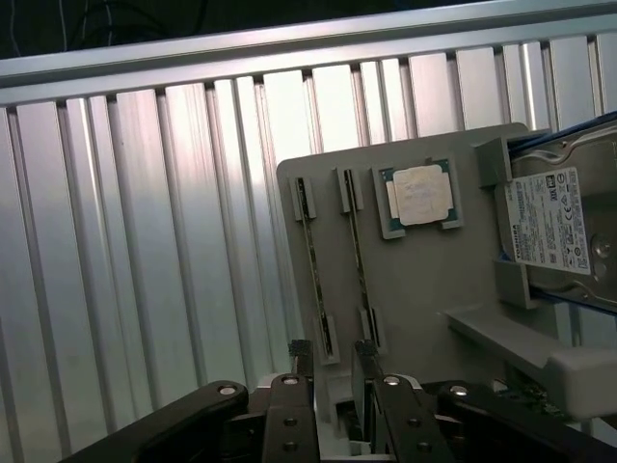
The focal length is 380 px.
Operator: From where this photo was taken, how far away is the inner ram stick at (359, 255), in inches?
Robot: The inner ram stick at (359, 255) sits about 11.7 inches away.
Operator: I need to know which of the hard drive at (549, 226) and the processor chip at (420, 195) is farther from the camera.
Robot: The processor chip, it's more distant.
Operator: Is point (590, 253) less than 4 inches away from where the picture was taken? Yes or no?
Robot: no
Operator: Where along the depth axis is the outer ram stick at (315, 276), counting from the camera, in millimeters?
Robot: It's roughly 299 millimeters from the lens.
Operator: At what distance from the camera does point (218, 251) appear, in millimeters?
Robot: 310 millimeters from the camera.
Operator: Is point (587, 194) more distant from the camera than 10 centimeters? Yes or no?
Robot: yes
